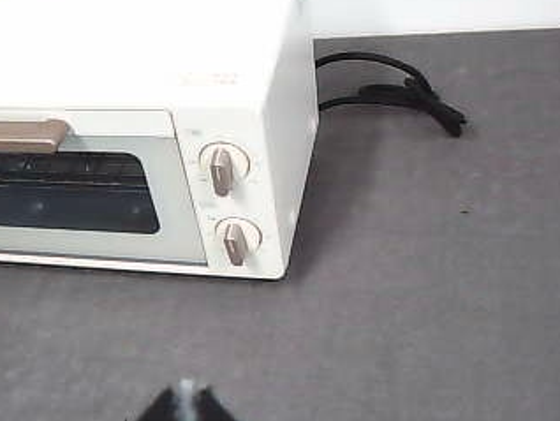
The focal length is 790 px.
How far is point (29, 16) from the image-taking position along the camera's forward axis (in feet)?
2.123

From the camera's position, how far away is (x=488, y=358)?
24.28 inches

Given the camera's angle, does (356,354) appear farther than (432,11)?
No

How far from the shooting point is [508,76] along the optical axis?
0.864 m

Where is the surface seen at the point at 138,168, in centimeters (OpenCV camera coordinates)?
(-10.7, -3.2, 59.3)

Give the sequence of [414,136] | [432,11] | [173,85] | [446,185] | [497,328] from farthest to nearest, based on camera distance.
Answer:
[432,11] > [414,136] > [446,185] > [497,328] > [173,85]

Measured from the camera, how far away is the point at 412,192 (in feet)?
2.472

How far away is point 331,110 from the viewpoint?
0.853m

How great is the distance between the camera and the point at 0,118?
57.1 centimetres

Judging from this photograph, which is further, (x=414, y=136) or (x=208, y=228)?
(x=414, y=136)

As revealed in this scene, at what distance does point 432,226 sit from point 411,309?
0.318 feet

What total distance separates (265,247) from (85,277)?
0.613 ft

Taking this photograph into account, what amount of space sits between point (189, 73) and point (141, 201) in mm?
112

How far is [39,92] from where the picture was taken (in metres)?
0.570

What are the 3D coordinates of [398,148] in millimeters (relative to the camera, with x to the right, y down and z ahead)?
(115, -60, 799)

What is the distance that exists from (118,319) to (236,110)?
235 mm

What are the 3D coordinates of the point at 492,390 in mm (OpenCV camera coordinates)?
(154, 132, 597)

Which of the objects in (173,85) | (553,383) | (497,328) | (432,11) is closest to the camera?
(173,85)

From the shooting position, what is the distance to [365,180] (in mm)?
771

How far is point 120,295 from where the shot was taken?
0.692 m

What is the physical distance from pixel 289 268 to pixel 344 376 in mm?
121

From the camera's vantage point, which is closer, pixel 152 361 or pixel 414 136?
pixel 152 361

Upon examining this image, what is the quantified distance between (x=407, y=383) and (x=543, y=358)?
3.97 inches
